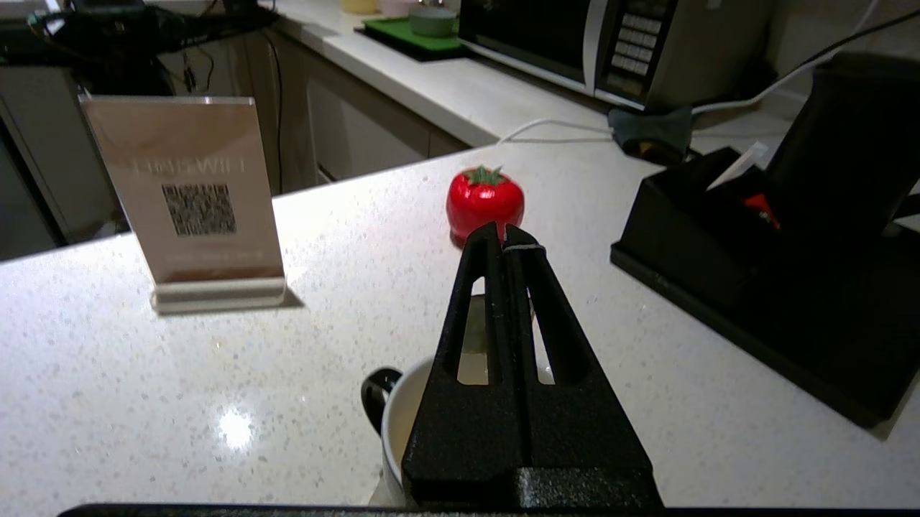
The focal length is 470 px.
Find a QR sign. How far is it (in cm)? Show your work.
Position in the image: (199, 205)
Opposite edges: (169, 211), (231, 207)
Size in the image = √((231 - 169)² + (211 - 207)²) = 62 px
True size ≈ 4.4 cm
Depth = focal length × true size / size in the image = 470 × 4.4 / 62 = 33.4 cm
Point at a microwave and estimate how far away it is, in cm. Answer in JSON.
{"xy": [650, 54], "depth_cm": 70.4}
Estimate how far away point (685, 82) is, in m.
0.762
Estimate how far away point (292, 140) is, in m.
1.525
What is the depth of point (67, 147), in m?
1.377
